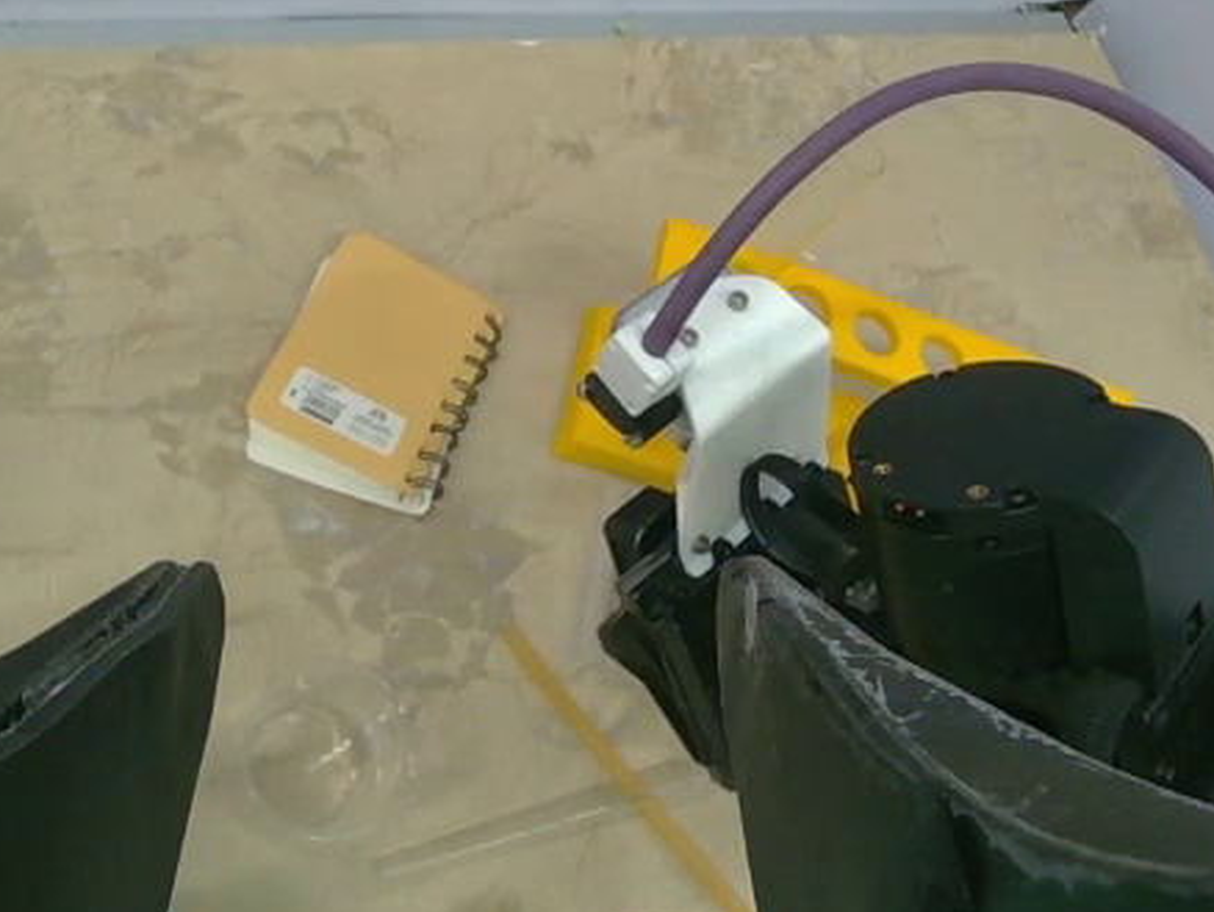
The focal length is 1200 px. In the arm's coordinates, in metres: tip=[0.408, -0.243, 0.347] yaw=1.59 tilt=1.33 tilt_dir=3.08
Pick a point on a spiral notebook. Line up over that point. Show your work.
Spiral notebook: pixel (367, 389)
Going straight down, the gripper lands at: (232, 866)
Error right in the picture ≈ 0.033 m
Error up in the picture ≈ 0.186 m
Picture right, in the arm's axes = (cos(yaw), sin(yaw)) = (cos(1.59), sin(1.59)) = (-0.019, 1.000)
Picture up, in the arm's axes = (-sin(yaw), cos(yaw)) = (-1.000, -0.019)
Move = error right × picture right + error up × picture up = 0.033 × (-0.019, 1.000) + 0.186 × (-1.000, -0.019) = (-0.187, 0.029) m
Target = tip + move = (0.408, -0.243) + (-0.187, 0.029) = (0.221, -0.214) m
Length of the move = √((-0.187)² + 0.029²) = 0.189 m
Lined up already (within 0.02 m)? 0.189 ≥ 0.02, so no
